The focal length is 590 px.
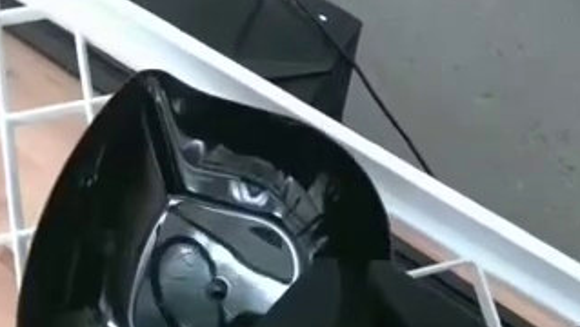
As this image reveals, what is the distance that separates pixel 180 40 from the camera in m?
0.180

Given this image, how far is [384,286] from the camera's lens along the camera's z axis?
0.305 feet

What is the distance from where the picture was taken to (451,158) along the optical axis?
121.7cm

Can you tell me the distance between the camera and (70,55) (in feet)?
1.086

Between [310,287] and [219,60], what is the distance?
0.344ft

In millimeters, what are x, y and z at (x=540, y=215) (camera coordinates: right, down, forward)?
(511, 106, 1188)

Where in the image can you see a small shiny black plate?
(191, 262)

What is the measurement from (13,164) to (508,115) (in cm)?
121.8

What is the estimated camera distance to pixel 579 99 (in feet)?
4.198

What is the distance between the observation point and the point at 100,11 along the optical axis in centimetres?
18.6

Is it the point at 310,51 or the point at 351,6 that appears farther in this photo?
the point at 351,6

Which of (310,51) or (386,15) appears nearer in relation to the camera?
(310,51)

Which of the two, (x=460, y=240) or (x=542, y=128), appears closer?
(x=460, y=240)

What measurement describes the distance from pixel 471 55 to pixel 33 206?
3.776 ft

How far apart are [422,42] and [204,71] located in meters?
1.191

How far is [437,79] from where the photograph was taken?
127.5 centimetres

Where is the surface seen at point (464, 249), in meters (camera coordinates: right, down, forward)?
(0.050, 0.025, 0.167)

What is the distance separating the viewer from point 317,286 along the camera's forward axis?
0.092 meters
